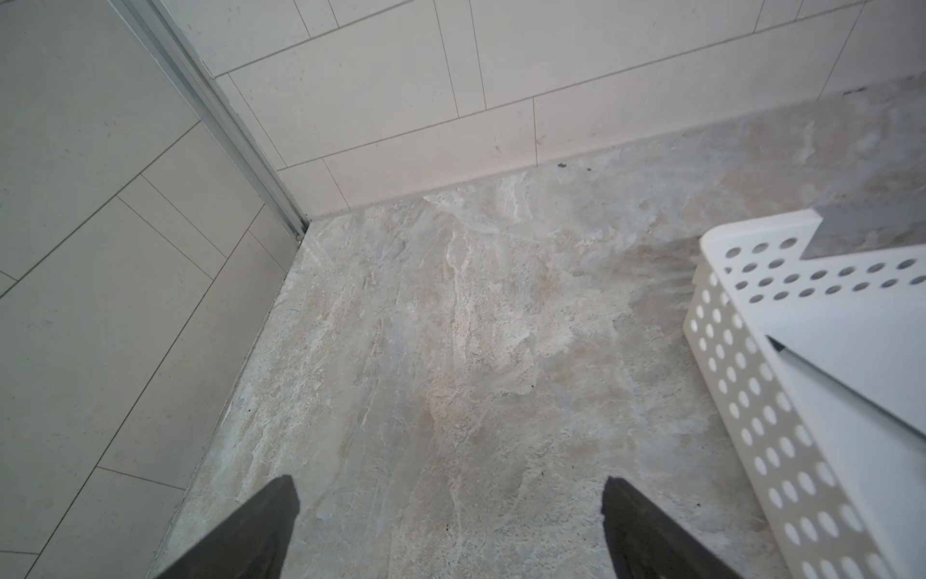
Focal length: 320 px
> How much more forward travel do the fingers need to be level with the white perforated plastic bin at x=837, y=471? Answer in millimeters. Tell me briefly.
That'd be 21 millimeters.
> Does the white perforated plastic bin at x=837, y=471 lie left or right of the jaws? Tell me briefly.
Hmm, right.
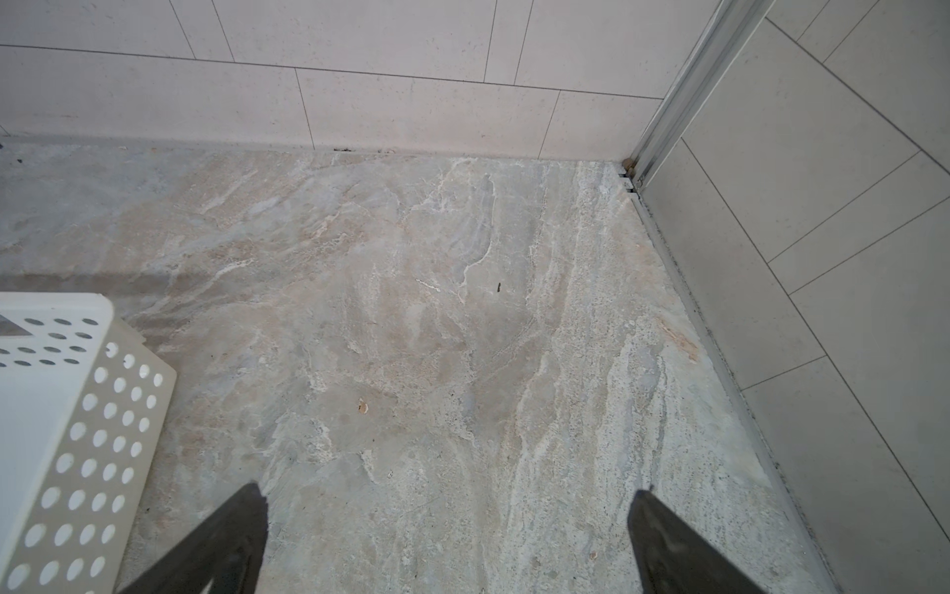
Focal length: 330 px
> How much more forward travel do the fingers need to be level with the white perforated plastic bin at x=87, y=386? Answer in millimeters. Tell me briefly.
That'd be 81 millimeters.
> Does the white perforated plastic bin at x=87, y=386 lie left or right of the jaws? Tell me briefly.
Hmm, left.
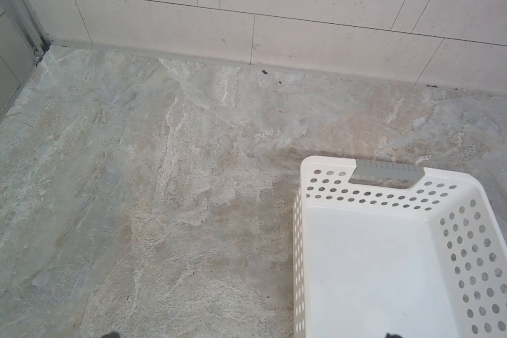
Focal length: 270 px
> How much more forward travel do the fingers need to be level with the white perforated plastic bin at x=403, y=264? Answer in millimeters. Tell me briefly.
That'd be 193 millimeters.
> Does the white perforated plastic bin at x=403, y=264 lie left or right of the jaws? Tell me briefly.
Hmm, right.
